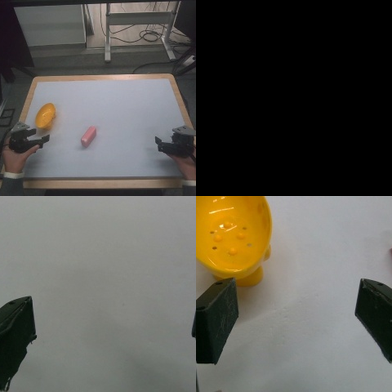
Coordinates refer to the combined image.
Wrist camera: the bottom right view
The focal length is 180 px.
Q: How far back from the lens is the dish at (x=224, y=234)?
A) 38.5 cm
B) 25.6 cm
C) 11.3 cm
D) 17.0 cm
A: D
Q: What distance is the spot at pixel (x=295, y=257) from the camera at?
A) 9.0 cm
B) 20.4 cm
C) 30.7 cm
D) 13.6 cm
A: B
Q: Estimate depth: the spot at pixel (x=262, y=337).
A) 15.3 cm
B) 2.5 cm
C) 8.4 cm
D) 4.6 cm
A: A
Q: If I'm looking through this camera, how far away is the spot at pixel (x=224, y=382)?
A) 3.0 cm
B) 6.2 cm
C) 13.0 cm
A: C
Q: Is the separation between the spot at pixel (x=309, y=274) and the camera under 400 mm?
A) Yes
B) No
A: A
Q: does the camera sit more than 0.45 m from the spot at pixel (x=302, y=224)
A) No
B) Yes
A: A
